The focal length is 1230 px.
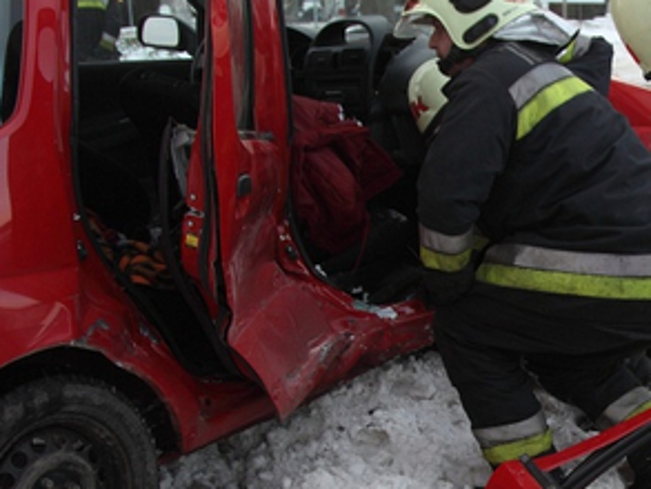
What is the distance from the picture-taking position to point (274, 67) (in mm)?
3411

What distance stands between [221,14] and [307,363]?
1.00 m

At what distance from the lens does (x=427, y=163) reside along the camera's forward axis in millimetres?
3420

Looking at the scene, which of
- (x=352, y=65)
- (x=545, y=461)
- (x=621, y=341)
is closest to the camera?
(x=545, y=461)

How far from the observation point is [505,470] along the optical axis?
2870 mm

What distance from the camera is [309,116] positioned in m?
3.93

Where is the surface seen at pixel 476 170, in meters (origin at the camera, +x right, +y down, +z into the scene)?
(0.41, -0.20, 3.34)

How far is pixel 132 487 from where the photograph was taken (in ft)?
10.8

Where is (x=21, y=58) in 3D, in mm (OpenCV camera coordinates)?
(-707, -437, 3074)

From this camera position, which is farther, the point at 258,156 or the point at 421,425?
the point at 421,425

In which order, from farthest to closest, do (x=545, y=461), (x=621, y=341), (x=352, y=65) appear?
(x=352, y=65), (x=621, y=341), (x=545, y=461)

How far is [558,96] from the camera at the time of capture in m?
3.42

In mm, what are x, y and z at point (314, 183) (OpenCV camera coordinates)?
(-29, -188, 3863)

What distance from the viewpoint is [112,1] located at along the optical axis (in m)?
5.19

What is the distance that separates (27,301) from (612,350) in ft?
5.37

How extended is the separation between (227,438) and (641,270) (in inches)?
57.0

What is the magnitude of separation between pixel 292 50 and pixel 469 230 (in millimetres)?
1485

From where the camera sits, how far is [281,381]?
3.34 m

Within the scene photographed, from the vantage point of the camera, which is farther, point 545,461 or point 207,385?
point 207,385

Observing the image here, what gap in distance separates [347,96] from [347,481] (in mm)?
1618

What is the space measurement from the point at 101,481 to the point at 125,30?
2602mm

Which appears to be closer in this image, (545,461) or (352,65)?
(545,461)

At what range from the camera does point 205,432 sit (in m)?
3.49
